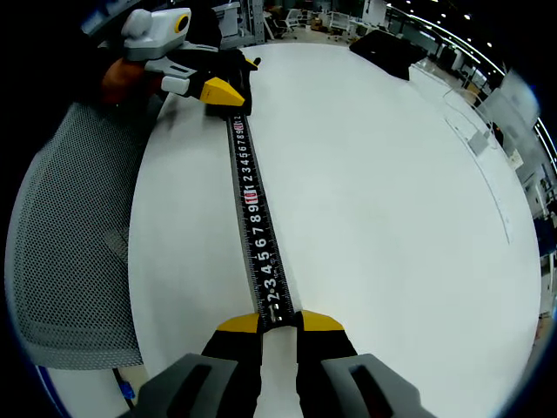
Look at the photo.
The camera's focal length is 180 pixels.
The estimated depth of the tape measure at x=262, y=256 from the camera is 5 inches.
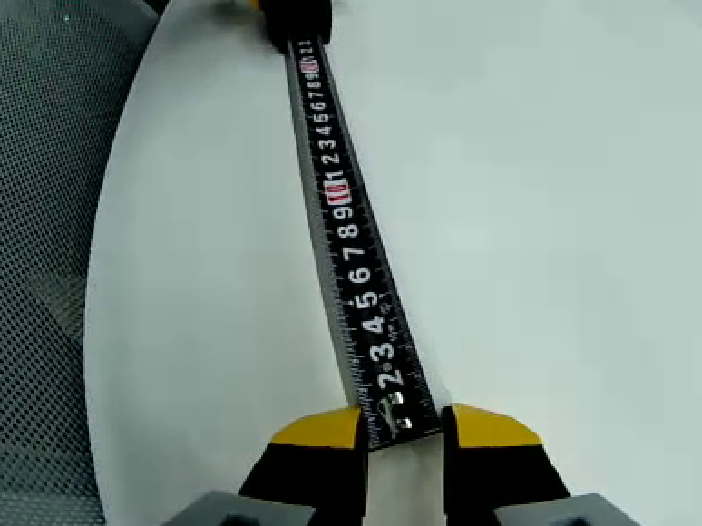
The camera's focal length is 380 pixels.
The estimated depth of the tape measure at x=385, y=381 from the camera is 5 inches.
